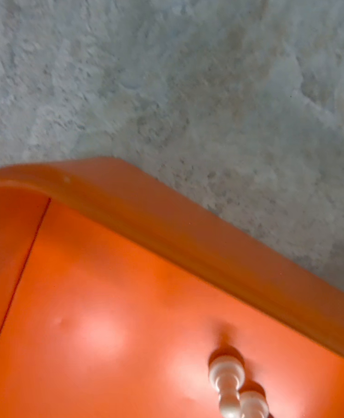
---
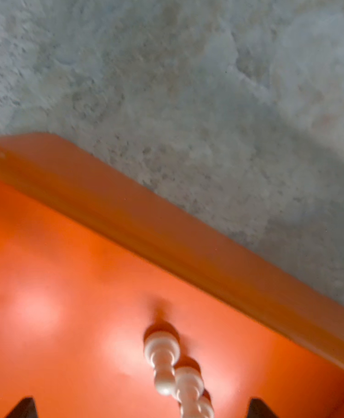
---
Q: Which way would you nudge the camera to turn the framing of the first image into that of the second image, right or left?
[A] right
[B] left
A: A
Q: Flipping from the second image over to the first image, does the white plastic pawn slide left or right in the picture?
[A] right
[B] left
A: A
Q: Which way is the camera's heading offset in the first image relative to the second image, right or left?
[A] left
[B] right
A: A
